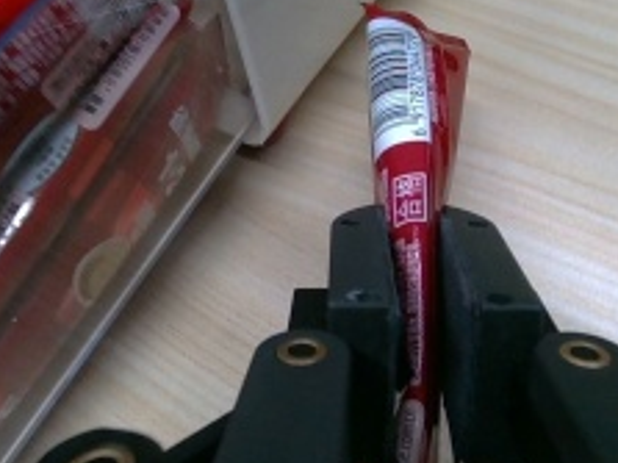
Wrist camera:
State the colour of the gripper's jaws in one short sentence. The gripper's jaws are black.
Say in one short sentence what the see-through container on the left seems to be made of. It seems to be made of clear plastic.
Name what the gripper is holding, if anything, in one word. Packet
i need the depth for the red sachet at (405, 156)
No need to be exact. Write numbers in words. Ten centimetres
